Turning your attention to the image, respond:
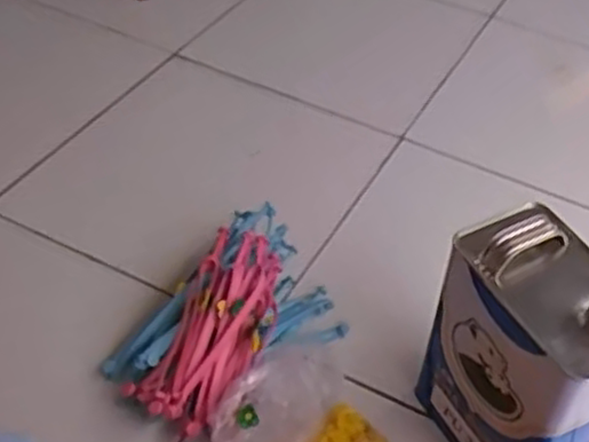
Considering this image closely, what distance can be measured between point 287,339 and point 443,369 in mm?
175

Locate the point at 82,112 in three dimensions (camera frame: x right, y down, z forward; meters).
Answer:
(-0.298, -0.153, 1.114)

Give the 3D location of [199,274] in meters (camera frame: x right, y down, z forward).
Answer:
(-0.095, 0.054, 0.788)

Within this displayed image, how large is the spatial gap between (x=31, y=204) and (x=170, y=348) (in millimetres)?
335

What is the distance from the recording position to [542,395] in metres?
0.59

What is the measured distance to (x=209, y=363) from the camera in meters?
0.75

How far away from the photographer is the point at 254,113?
41.13 inches

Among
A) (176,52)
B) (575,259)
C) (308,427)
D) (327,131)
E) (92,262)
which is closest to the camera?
(575,259)

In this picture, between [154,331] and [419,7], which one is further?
[419,7]

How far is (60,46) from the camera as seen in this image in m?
1.18

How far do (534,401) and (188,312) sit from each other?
0.35 metres

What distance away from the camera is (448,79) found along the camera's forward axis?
1163 millimetres

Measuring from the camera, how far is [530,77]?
3.848 ft

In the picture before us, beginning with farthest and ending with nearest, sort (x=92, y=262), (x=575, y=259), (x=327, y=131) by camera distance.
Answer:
1. (x=327, y=131)
2. (x=92, y=262)
3. (x=575, y=259)

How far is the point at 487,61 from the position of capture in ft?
3.90

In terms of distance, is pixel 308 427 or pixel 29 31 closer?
pixel 308 427

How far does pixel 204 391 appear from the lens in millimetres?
745

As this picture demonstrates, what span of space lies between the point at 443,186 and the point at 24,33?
66.0 cm

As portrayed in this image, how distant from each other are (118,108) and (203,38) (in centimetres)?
17.8

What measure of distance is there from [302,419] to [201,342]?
0.12m

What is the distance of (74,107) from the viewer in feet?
3.68

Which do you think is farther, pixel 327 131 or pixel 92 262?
pixel 327 131

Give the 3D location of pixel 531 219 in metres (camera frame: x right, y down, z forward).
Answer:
(0.200, -0.001, 0.628)
